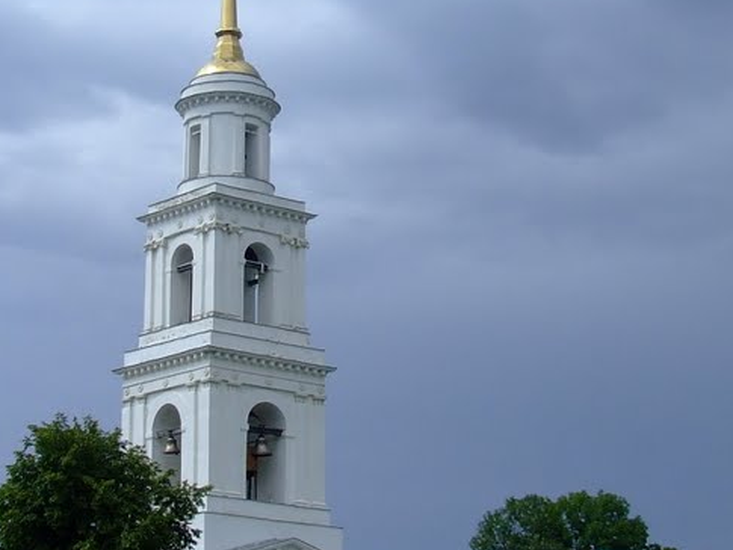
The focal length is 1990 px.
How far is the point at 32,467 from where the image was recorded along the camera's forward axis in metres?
68.5

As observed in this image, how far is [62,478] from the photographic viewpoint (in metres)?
67.5

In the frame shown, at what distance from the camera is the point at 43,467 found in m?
68.2

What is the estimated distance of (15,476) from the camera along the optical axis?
68677mm

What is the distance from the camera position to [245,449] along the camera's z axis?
261ft

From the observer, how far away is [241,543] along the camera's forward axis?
7799 centimetres

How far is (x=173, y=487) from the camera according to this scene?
71.5 m

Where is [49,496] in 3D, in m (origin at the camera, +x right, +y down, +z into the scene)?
(-10.88, 7.59, 67.70)

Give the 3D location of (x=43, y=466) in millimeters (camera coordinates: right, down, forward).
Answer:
(-11178, 6613, 68287)

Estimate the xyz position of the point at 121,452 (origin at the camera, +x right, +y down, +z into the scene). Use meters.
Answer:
(-8.68, 6.30, 70.13)

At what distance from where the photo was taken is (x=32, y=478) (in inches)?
2690

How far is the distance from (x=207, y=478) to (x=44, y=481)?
456 inches

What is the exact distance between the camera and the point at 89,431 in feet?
226
